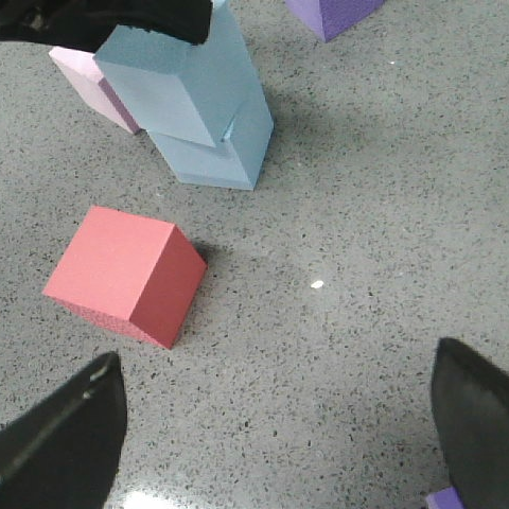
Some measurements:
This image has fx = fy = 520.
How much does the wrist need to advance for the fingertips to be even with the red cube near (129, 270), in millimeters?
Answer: 174 millimeters
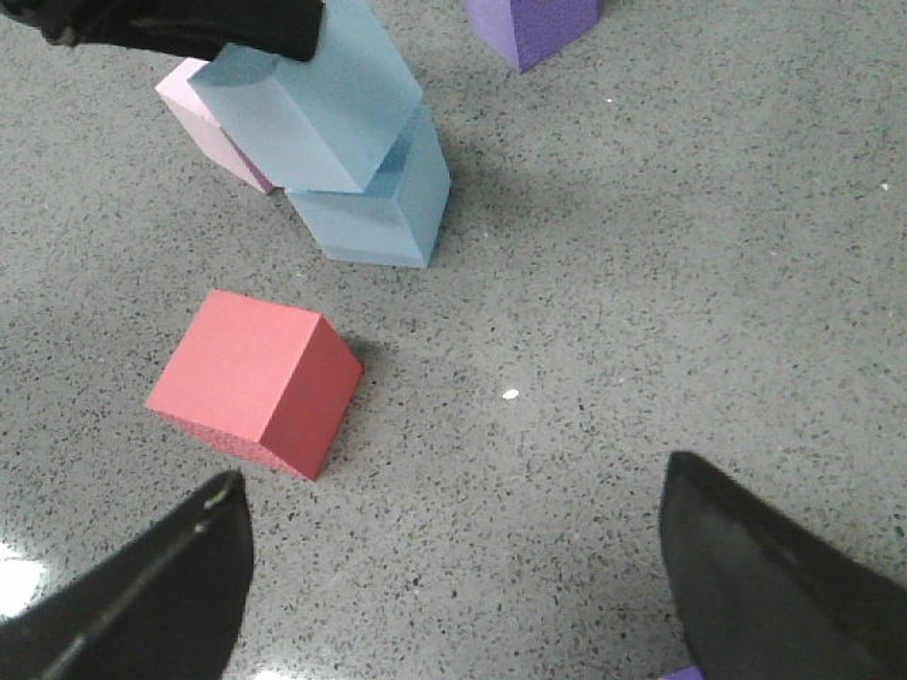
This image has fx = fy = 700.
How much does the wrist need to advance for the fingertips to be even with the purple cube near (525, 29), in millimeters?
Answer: 347 millimeters
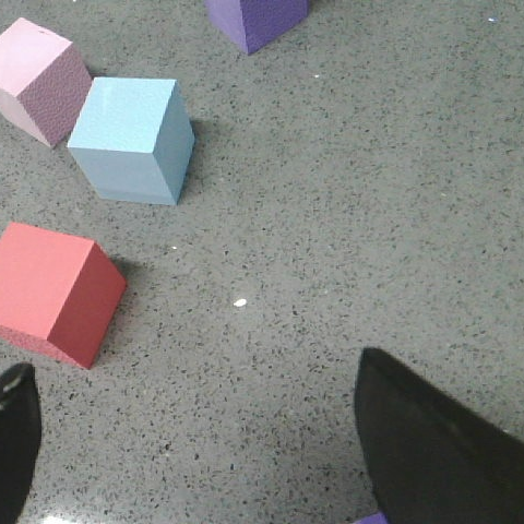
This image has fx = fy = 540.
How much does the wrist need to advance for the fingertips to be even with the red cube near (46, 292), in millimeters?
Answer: 173 millimeters
